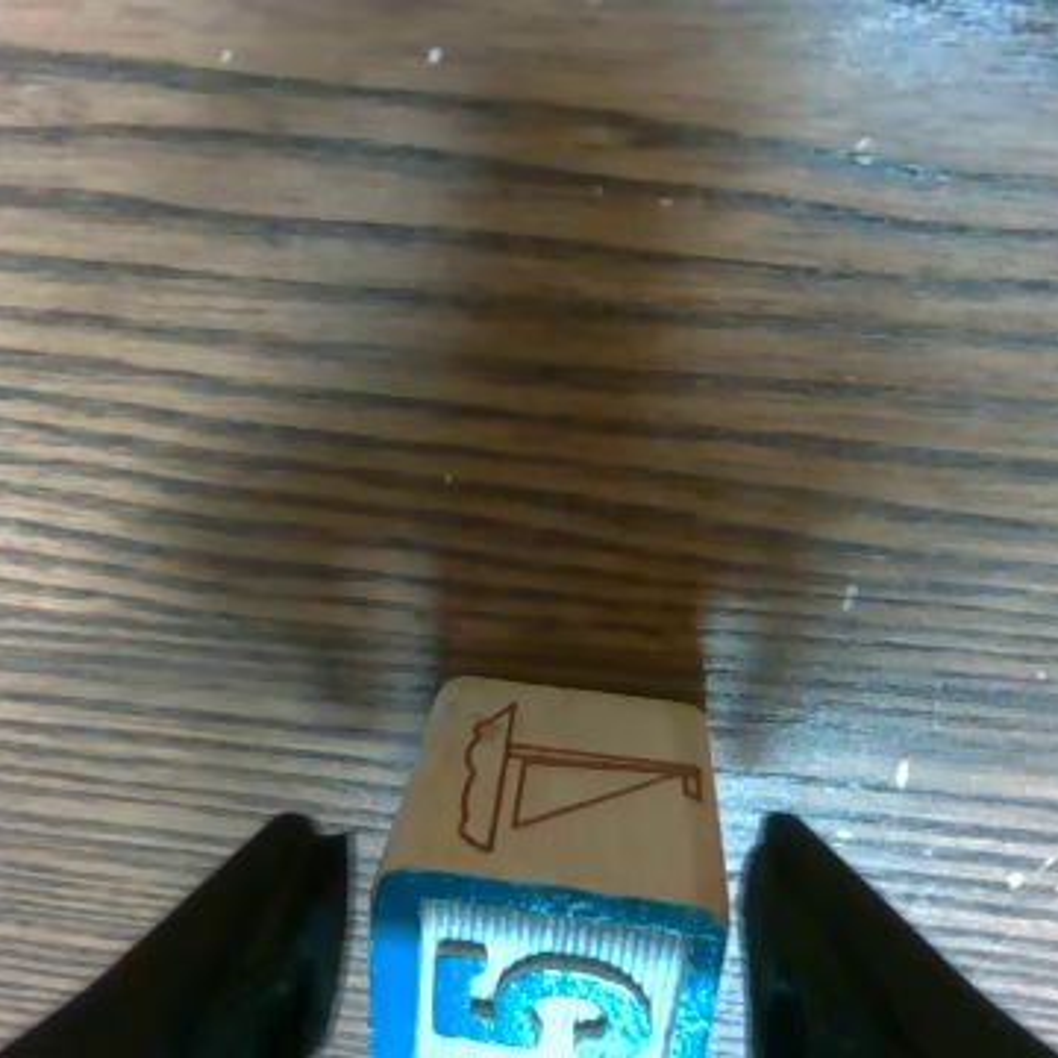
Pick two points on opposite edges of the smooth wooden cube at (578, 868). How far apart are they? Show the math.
True size ~ 2.9 cm
Endpoints: (380, 868), (724, 868)
Size in the image = 724 - 380 = 344 px
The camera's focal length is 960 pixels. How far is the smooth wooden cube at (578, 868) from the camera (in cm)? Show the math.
Depth = focal length * true size / size in the image = 960 * 2.9 / 344 = 8.1 cm
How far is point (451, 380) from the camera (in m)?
0.094
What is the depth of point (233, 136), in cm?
8.8
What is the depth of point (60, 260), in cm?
9.4
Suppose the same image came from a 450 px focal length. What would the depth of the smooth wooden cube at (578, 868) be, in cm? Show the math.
Depth = focal length * true size / size in the image = 450 * 2.9 / 344 = 3.8 cm
